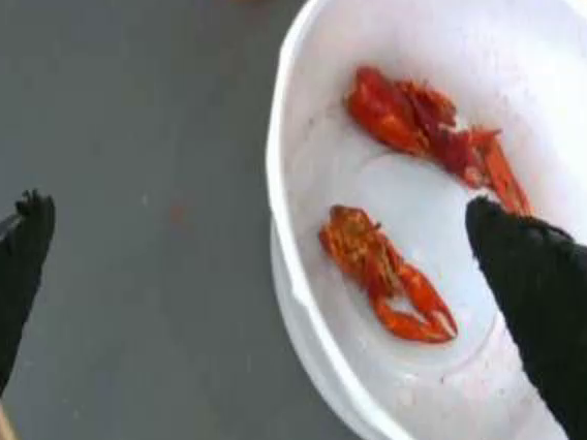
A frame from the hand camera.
### Estimate how far the spot at pixel (87,73) lies from the white bowl at (511,29) in the physical scene.
10.5 inches

### Which object, the spot at pixel (303,407) or the white bowl at (511,29), has more distance to the camera?
the white bowl at (511,29)

### What's the 3D distance the spot at pixel (484,27) to the spot at pixel (78,416)?
11.8 inches

### Which would the camera see as farther away: the spot at pixel (163,426) or the spot at pixel (146,115)?
the spot at pixel (146,115)

### Estimate the distance from the camera to the spot at pixel (484,27).
13.2 inches

### In three-dimensional space, how far apart are the spot at pixel (27,59) and the spot at pixel (146,115)?
3.2 inches

### how much deeper in the frame is the spot at pixel (87,73) than the spot at pixel (78,416)
2.3 inches

